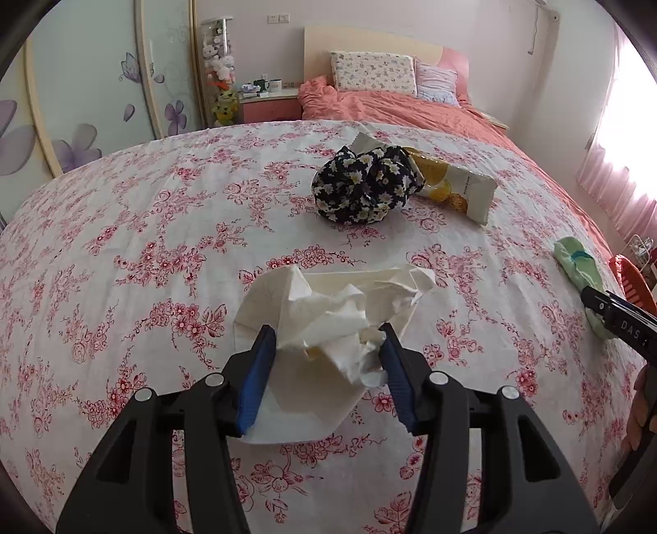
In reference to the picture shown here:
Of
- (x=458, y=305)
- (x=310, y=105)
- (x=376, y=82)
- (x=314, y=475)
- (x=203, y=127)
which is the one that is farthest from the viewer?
(x=203, y=127)

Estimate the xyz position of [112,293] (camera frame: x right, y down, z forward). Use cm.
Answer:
(-15.6, 1.8, 13.4)

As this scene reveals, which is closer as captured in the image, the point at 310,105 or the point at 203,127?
the point at 310,105

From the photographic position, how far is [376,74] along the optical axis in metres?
1.469

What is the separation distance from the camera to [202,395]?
63 millimetres

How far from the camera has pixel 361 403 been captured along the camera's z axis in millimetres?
107

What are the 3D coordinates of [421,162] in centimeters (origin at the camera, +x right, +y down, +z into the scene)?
(8.7, -9.8, 20.9)

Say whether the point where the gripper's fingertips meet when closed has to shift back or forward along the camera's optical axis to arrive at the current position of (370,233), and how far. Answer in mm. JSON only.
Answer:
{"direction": "forward", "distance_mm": 51}

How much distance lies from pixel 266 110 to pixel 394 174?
1.815m

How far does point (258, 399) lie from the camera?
0.079 m

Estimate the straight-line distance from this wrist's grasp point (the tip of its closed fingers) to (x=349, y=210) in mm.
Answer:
88

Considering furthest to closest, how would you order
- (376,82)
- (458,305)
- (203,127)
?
(203,127) → (376,82) → (458,305)

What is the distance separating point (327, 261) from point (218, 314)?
75 mm

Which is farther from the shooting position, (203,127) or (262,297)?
(203,127)

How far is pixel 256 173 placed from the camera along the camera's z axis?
0.753ft

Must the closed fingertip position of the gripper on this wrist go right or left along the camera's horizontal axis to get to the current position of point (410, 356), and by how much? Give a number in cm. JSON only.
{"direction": "right", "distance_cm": 3.1}

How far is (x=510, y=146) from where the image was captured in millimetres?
1206

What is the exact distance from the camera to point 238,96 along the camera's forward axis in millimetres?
1564

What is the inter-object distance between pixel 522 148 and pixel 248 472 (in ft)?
11.482

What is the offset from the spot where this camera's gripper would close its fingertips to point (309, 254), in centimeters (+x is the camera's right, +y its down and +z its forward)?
(-1.1, -4.4, 3.5)

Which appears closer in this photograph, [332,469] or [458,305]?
[332,469]

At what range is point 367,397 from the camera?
0.359 ft

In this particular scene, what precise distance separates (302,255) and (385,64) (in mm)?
2060

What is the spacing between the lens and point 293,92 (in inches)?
60.60

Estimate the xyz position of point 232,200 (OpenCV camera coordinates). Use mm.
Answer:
(-81, -58, 201)

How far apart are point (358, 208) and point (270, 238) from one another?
6.4 cm

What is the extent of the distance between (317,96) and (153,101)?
0.995 meters
